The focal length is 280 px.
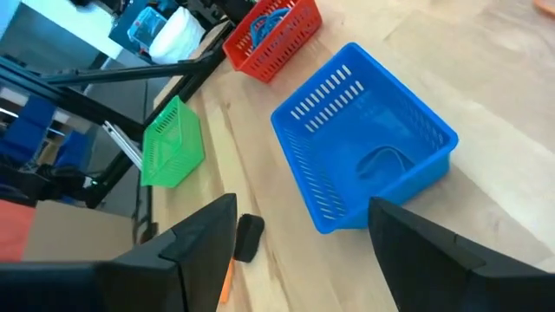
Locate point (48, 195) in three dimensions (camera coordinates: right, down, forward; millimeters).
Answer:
(-573, 92, 691)

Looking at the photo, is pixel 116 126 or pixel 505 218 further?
pixel 116 126

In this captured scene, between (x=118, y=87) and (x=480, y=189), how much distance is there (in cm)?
520.1

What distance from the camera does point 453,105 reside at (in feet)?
0.785

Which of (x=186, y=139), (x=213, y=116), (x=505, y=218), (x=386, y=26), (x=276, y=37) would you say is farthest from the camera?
(x=213, y=116)

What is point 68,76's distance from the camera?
1.732 ft

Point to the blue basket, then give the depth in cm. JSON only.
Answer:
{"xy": [364, 148], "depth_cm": 27.6}

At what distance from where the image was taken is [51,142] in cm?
359.7

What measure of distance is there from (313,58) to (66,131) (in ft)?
15.256

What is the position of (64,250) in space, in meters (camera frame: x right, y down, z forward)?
(-1.491, 0.645, 1.938)

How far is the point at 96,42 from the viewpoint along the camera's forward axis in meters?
4.075

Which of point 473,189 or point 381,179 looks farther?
point 381,179

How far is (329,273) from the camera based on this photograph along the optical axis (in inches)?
9.86

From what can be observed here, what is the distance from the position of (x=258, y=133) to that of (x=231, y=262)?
0.585 feet

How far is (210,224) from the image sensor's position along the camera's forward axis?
0.252 feet

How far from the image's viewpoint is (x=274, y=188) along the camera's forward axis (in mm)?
341

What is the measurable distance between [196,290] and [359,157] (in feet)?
0.770

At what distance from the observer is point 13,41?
3708 millimetres
